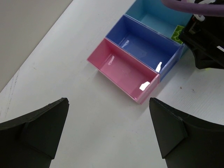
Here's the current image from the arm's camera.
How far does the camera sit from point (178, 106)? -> Point (178, 106) lies at roughly 31.9cm from the camera.
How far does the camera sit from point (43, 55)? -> Point (43, 55) lies at roughly 49.2cm from the camera.
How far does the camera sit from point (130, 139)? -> Point (130, 139) lies at roughly 33.7cm from the camera.
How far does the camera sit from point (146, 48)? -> Point (146, 48) lies at roughly 37.2cm from the camera.
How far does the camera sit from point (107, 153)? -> Point (107, 153) lies at roughly 34.6cm from the camera.
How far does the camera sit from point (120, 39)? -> Point (120, 39) lies at roughly 39.2cm from the camera.
